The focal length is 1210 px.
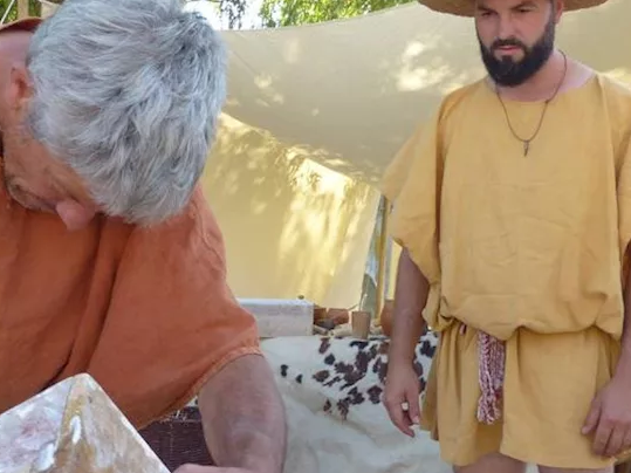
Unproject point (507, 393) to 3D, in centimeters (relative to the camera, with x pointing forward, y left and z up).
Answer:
(271, -43, -35)

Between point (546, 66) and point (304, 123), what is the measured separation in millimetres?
3211

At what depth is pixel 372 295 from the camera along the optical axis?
791 cm

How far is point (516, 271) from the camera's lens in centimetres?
270

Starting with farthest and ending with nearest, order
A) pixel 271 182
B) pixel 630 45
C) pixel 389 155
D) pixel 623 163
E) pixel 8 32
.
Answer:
pixel 271 182, pixel 389 155, pixel 630 45, pixel 623 163, pixel 8 32

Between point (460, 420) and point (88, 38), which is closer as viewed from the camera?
point (88, 38)

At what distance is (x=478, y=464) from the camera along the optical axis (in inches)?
110

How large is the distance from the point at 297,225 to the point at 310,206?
15 cm

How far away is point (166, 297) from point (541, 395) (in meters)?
1.29

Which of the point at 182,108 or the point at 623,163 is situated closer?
the point at 182,108

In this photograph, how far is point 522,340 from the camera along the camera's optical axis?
273cm

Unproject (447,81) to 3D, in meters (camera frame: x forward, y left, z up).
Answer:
(5.26, -0.56, 0.66)

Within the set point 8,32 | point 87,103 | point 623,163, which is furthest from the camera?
point 623,163

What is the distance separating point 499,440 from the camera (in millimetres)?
2772

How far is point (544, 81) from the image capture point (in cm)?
283

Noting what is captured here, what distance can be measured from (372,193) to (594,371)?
5.21m

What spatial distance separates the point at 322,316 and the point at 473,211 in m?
2.95

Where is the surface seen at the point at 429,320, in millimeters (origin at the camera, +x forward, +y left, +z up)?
(2971, -276, -206)

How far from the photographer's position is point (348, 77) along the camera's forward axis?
5434 mm

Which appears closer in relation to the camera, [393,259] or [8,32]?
[8,32]

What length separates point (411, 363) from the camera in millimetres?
3053

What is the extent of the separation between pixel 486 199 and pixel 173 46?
1605 millimetres

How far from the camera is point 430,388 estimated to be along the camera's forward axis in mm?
3028
